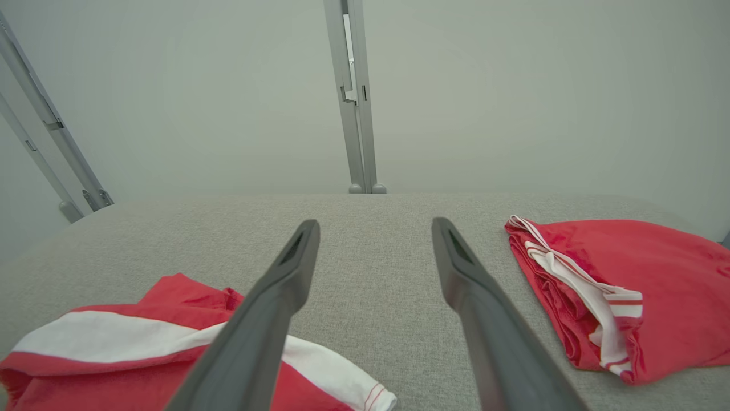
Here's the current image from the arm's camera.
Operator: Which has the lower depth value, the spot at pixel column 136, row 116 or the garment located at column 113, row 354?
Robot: The garment located at column 113, row 354.
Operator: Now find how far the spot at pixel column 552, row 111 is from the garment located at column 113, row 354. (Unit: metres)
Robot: 0.785 metres.
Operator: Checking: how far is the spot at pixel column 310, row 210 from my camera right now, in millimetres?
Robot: 447 millimetres.
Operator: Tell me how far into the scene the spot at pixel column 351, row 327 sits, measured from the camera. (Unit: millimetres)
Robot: 258 millimetres.
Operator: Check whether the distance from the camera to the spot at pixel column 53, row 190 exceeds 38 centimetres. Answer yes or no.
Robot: Yes.
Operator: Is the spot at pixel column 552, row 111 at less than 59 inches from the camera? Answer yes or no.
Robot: Yes.
